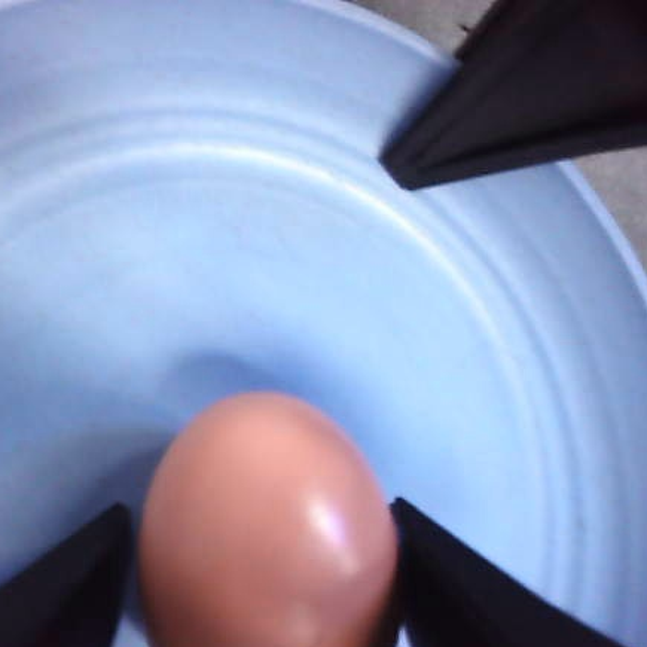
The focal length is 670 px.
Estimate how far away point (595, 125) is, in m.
0.111
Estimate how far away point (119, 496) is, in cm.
12.9
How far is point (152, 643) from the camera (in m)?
0.097
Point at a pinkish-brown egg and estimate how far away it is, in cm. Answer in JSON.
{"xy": [268, 546], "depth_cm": 8.9}
